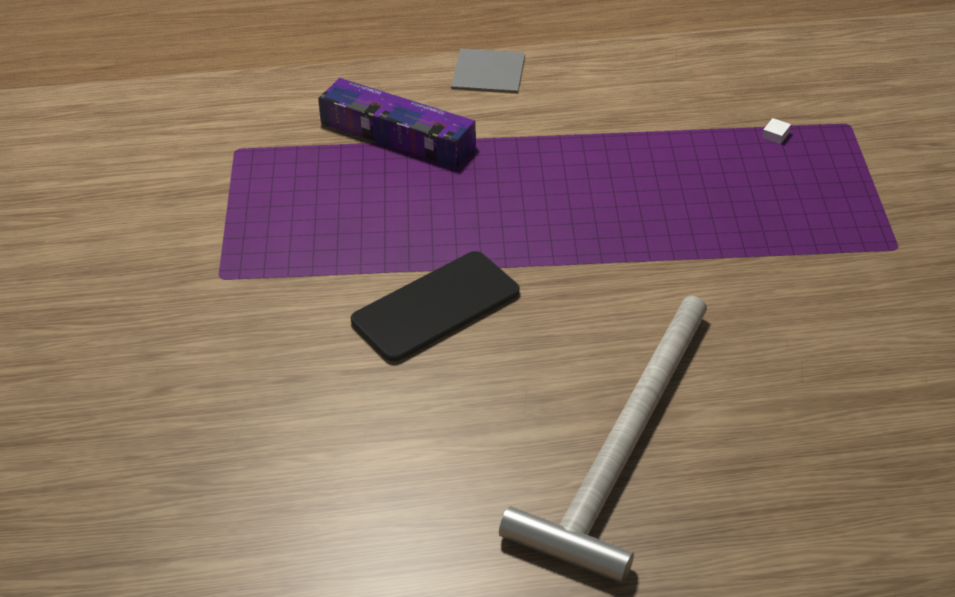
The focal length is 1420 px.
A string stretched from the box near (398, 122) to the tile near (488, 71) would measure 0.6 feet.
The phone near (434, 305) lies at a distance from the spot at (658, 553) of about 1.1 feet.
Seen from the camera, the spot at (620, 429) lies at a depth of 4.1 feet.
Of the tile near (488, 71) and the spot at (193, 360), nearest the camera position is the spot at (193, 360).
